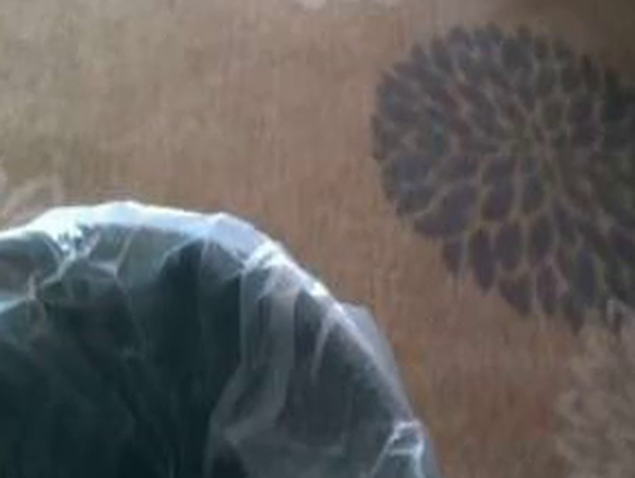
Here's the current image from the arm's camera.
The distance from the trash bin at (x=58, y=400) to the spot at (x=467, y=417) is 35.3 cm.
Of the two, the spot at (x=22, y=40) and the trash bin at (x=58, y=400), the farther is the spot at (x=22, y=40).
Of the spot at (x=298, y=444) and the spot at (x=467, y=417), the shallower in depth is the spot at (x=298, y=444).
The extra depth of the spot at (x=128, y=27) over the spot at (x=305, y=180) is 10.7 cm.
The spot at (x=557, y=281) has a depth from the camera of 62.6 cm.
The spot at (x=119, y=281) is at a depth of 24.5 cm.
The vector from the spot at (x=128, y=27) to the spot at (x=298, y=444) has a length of 60.3 cm.
